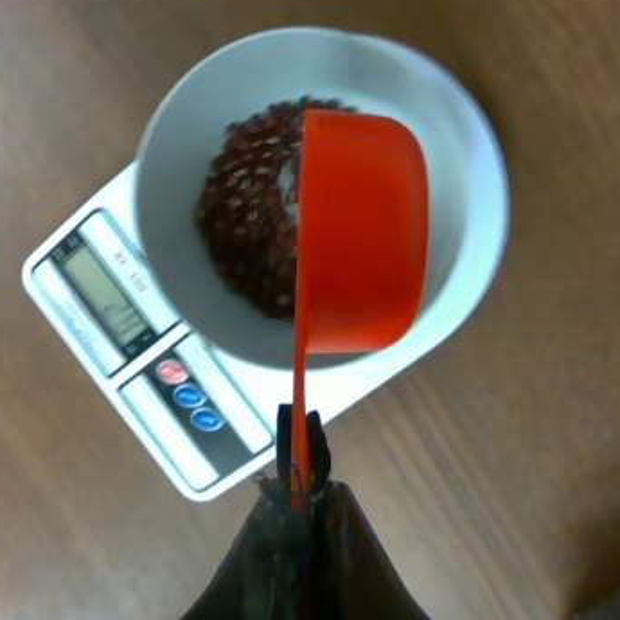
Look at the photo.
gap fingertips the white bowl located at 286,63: 6.7 inches.
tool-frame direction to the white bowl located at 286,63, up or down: Up.
